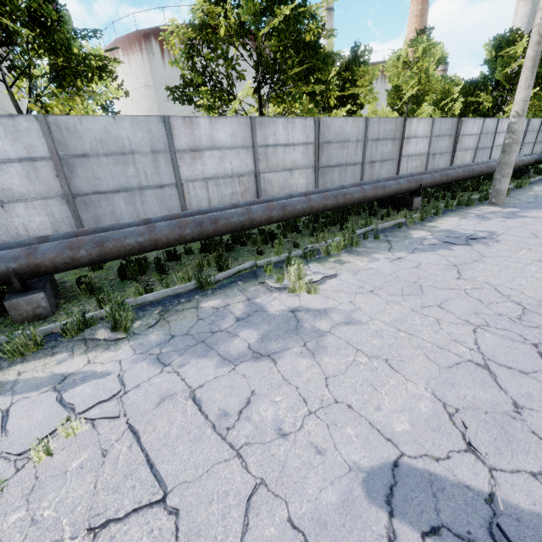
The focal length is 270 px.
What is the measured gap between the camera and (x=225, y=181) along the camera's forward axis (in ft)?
30.8

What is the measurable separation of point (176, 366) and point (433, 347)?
135 inches

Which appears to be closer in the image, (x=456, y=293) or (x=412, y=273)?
(x=456, y=293)

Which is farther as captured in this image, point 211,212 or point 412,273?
point 211,212

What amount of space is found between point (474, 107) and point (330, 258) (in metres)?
25.1

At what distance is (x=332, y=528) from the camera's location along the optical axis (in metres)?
1.95

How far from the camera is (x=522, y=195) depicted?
12.4 metres

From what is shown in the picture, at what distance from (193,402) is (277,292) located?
2.74 meters

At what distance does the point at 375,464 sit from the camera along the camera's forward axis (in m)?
2.32

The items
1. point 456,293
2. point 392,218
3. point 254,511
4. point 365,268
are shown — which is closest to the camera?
point 254,511

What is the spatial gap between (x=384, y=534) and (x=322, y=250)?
576 centimetres

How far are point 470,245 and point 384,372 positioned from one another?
563cm

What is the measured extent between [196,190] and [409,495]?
348 inches

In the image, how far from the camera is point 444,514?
1.98 m

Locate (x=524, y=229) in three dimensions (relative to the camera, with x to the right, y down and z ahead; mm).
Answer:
(7371, -1218, 7875)

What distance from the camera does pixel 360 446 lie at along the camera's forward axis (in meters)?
2.47

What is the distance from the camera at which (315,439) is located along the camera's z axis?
8.39 ft

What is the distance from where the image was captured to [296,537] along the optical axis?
6.30 feet

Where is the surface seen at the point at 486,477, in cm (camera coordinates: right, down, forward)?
(173, 166, 218)

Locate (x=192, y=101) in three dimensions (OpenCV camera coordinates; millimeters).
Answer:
(-3747, -8121, 12961)

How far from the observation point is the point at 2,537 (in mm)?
2039

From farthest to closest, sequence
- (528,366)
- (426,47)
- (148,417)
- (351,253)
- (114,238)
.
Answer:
1. (426,47)
2. (351,253)
3. (114,238)
4. (528,366)
5. (148,417)

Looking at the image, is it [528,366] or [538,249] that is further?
[538,249]
